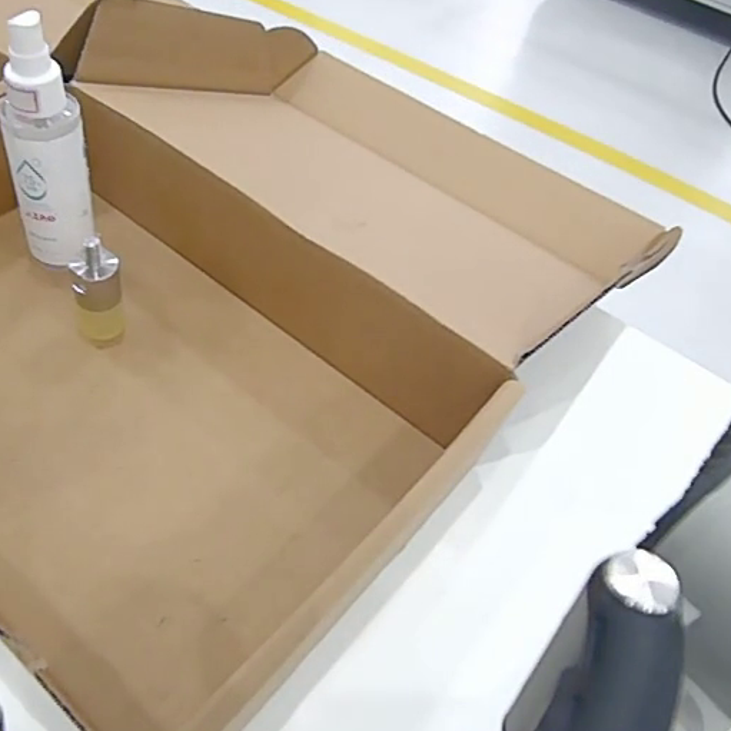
the white bottle maximum length = 0.133 meters
the white bottle measured width = 0.037 meters
